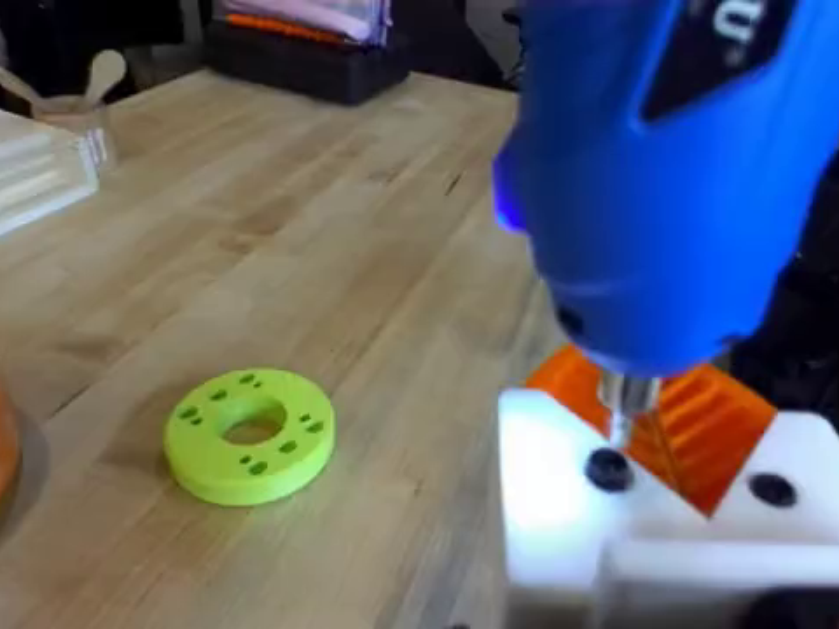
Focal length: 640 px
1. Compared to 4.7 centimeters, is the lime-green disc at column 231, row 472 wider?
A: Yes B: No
A: Yes
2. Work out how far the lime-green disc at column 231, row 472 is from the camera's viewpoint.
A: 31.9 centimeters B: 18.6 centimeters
A: 31.9 centimeters
